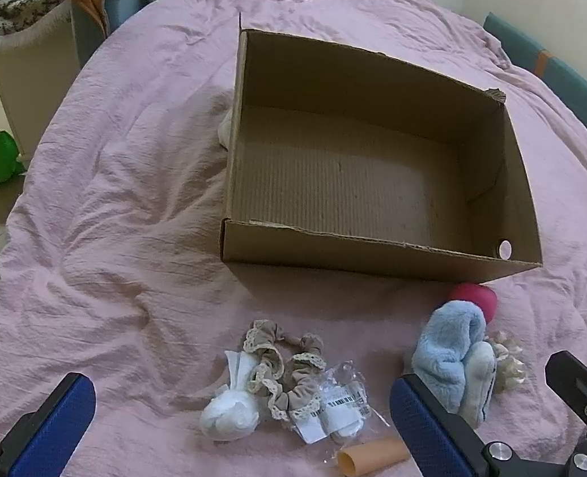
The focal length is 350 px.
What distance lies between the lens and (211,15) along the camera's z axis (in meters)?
0.742

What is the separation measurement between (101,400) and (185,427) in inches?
2.50

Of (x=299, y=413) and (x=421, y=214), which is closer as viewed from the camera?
(x=299, y=413)

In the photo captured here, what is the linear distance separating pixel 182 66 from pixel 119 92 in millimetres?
141

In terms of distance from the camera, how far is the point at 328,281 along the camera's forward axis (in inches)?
11.60

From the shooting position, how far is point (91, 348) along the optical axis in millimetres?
214

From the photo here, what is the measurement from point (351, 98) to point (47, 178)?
0.333m

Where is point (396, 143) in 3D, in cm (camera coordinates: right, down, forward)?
(12.1, -11.2, 38.6)

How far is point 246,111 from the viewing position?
35.6 centimetres

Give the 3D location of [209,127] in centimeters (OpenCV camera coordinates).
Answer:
(-9.6, -13.4, 39.5)

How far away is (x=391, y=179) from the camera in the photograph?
36.7 cm

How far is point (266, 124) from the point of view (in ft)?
1.170

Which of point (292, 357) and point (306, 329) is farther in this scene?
point (306, 329)

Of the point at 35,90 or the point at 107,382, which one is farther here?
the point at 35,90

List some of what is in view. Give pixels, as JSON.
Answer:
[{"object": "clear packet", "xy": [341, 405]}]

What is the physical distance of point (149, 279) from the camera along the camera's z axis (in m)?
0.254

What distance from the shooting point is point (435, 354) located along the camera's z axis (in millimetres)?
212

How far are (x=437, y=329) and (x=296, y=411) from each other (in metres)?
0.110
